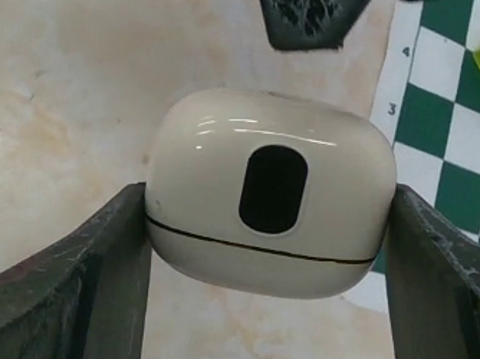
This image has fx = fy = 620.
I need the width of the charging case.
[a] 5.0 cm
[b] 2.8 cm
Answer: [a]
What depth does the camera see the charging case at?
[a] 12.5 cm
[b] 7.4 cm
Answer: [a]
